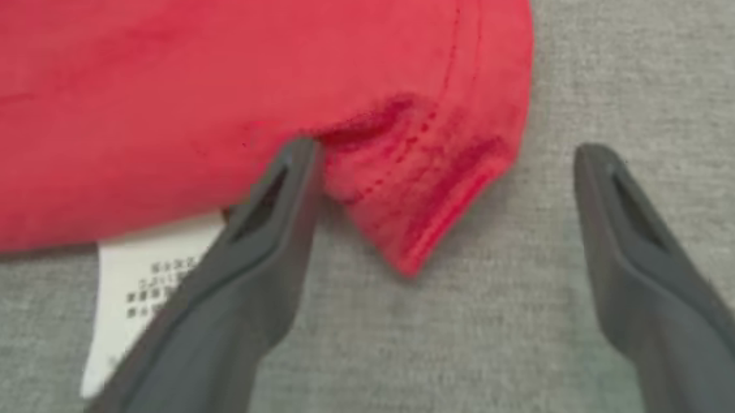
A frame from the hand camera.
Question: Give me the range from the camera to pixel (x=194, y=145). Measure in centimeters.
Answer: ~13 centimeters

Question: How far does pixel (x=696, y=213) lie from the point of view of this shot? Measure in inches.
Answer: ~4 inches

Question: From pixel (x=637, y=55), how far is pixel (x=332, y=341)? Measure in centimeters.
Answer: ~9 centimeters

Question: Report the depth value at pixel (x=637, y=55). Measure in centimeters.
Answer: ~13 centimeters

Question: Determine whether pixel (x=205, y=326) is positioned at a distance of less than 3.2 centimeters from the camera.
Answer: nope

